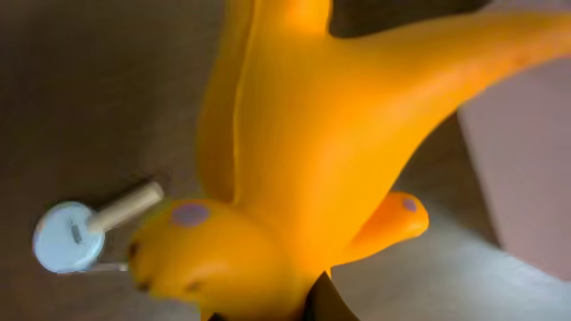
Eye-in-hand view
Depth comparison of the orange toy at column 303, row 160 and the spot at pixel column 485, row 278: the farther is the spot at pixel column 485, row 278.
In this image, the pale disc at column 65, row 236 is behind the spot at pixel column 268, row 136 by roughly 166 mm.
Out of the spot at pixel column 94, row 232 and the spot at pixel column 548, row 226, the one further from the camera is the spot at pixel column 94, row 232.
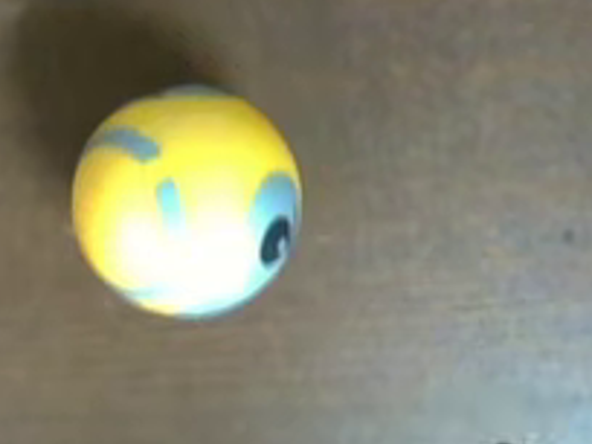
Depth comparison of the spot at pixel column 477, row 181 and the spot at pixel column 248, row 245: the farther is the spot at pixel column 477, row 181.
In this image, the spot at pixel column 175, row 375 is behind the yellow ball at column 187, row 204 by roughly 65 mm.
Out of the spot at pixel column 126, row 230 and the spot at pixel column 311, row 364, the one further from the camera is the spot at pixel column 311, row 364.
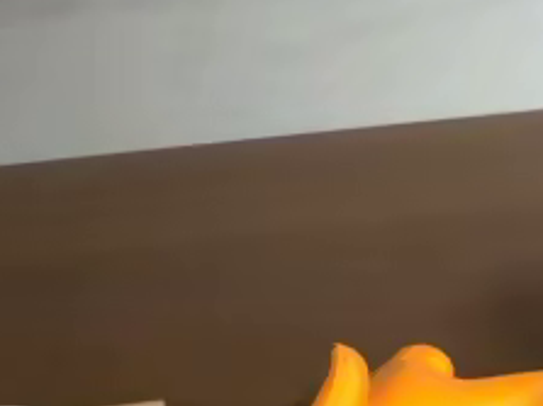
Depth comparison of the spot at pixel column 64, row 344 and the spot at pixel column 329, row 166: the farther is the spot at pixel column 329, row 166.
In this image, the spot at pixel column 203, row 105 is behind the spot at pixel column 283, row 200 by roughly 84 mm.
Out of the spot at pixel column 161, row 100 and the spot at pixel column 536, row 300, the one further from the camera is the spot at pixel column 161, row 100.
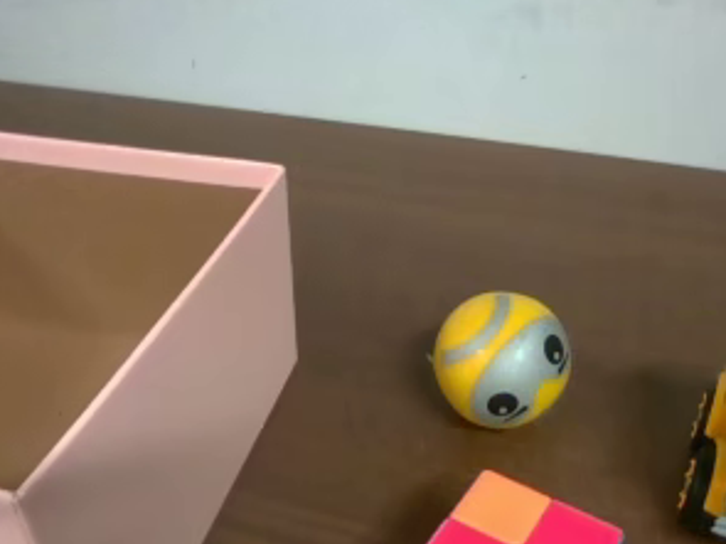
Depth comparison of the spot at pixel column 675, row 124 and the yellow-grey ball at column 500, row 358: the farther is the spot at pixel column 675, row 124.
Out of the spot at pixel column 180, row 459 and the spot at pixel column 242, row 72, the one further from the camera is the spot at pixel column 242, row 72.
